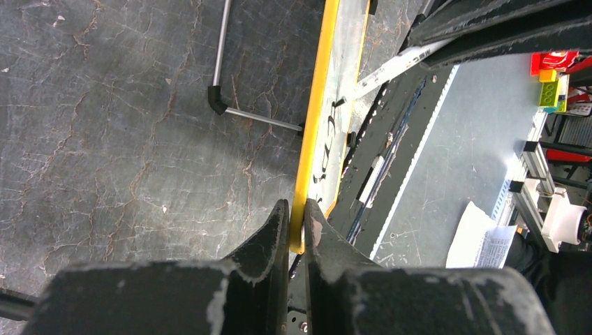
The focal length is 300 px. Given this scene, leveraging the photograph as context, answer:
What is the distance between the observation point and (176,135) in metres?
0.252

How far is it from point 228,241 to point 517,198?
2.412 ft

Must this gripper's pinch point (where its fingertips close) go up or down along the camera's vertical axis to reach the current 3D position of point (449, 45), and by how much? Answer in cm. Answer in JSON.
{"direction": "up", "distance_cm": 8.5}

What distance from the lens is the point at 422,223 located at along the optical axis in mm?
499

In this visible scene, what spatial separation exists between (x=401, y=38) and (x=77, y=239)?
1.392 ft

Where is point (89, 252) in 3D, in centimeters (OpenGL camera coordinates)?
(-16.0, -6.4, -22.6)

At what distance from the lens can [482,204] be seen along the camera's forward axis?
24.85 inches

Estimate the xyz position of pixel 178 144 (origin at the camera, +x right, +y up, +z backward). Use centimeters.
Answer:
(-10.3, 2.1, -25.4)

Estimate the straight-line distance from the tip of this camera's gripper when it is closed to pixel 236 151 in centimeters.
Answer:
15.4

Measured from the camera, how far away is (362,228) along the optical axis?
40.7cm

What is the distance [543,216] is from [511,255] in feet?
0.491

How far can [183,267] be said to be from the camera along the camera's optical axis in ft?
0.115

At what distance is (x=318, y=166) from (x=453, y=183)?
0.474 metres

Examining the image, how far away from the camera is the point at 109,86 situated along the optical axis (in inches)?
8.65

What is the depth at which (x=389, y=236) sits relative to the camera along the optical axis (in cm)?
44.8

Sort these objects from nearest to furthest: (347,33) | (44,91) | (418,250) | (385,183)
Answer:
1. (347,33)
2. (44,91)
3. (385,183)
4. (418,250)

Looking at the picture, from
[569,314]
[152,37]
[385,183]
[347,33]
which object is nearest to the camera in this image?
[347,33]

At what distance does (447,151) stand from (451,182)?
62 millimetres

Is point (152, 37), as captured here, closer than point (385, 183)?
Yes

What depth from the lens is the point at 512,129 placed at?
68.1 centimetres

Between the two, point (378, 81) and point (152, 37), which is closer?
point (378, 81)

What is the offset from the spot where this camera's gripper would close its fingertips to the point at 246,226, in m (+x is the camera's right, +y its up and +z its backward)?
(-0.053, -0.040, -0.155)

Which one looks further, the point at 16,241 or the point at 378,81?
the point at 16,241

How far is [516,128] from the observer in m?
0.691

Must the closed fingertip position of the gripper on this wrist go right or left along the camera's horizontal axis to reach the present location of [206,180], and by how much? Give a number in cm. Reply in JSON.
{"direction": "left", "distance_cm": 8.3}

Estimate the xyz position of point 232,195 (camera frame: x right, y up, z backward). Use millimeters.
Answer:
(-66, -25, -290)

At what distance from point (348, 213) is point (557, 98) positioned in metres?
0.718
